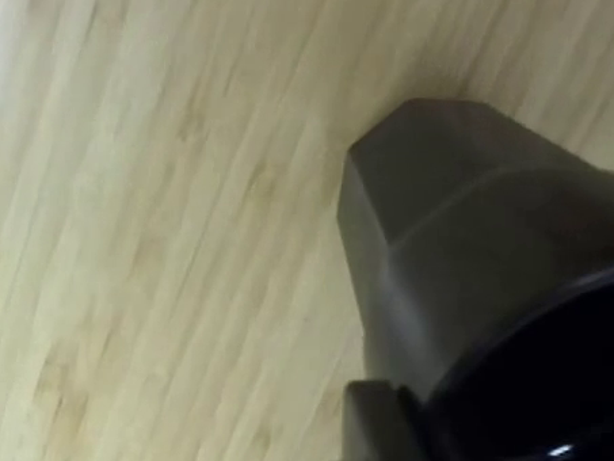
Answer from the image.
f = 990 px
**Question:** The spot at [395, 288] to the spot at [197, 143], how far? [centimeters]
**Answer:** 11 cm

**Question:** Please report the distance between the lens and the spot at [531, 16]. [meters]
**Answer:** 0.28 m

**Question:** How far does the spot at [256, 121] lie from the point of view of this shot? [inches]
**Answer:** 11 in

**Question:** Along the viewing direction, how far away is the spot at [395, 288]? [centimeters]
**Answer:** 18 cm

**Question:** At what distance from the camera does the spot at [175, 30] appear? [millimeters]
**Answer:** 264 mm

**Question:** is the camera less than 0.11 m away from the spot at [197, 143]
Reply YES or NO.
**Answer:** NO

